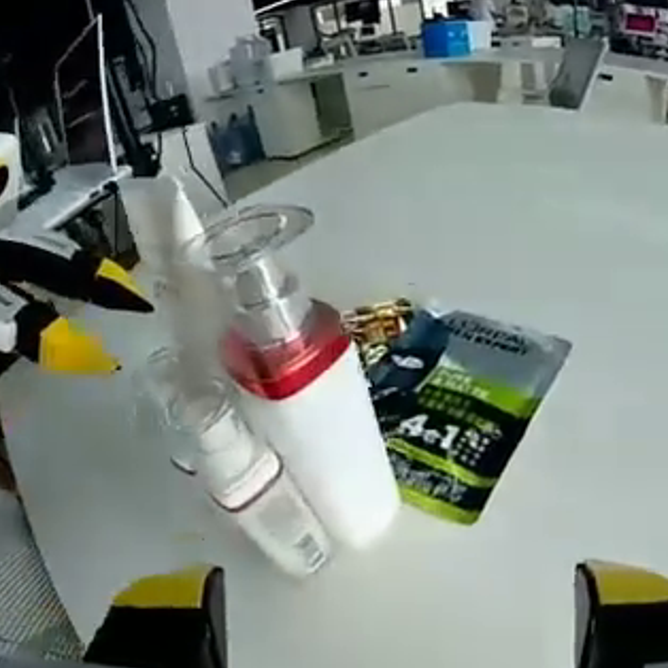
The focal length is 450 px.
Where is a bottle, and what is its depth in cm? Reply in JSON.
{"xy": [288, 354], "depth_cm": 13.4}
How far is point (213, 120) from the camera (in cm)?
338.9
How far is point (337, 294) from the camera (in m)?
0.39
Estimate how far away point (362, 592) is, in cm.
19.8
